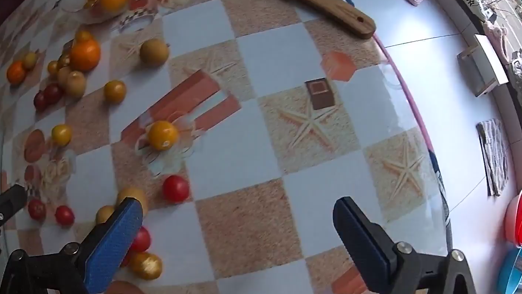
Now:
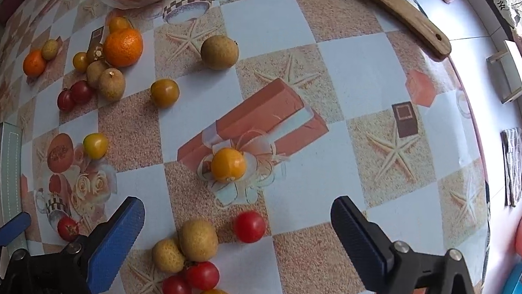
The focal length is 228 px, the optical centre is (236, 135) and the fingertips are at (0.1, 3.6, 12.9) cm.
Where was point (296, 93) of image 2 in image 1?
[214, 79]
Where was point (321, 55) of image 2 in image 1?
[238, 48]
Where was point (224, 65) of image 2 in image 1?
[155, 62]
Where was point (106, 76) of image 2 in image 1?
[70, 77]
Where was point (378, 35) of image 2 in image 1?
[295, 25]
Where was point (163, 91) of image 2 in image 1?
[113, 89]
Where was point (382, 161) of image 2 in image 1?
[295, 131]
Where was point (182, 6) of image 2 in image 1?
[133, 20]
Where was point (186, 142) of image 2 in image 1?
[128, 125]
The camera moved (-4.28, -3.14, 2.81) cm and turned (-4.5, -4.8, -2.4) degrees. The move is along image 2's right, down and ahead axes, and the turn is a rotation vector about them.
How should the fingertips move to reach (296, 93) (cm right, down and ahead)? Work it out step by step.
In image 1: (214, 79)
Lens distortion: small
Without the rotation = (214, 79) rotated by (4.5, 4.8, 2.4) degrees = (236, 59)
Parallax in x = 236 - 296 = -60 px
Pixels from centre = 236 - 236 = 0 px
Depth = (focal length × move right - pixels from centre × move ahead) / parallax = (228 × (-4.28) - 0 × 2.81) / (-60) = (-975.84 - 0) / (-60) = -975.84 / (-60) = 16.3 cm
Right of the camera = (x - centre x) × depth / focal length = (296 - 236) × 16.3 / 228 = 4.3 cm
Down from the camera = (y - centre y) × depth / focal length = (93 - 135) × 16.3 / 228 = -3.0 cm
From the fingertips = (right, down, depth) - fingertips = (4.3, -3.0, 16.3) - (0.1, 3.6, 12.9) = (4.2, -6.6, 3.4) cm
Would the fingertips close on that exact spot? no
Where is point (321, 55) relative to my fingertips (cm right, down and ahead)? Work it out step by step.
In image 1: (238, 48)
Lens distortion: too large to triangulate
Depth ≈ 15.6 cm
Right of the camera ≈ 6.4 cm
Down from the camera ≈ -6.0 cm
From the fingertips = (right, down, depth) - fingertips = (6.4, -6.0, 15.6) - (0.1, 3.6, 12.9) = (6.3, -9.6, 2.7) cm
Would the fingertips close on that exact spot? no
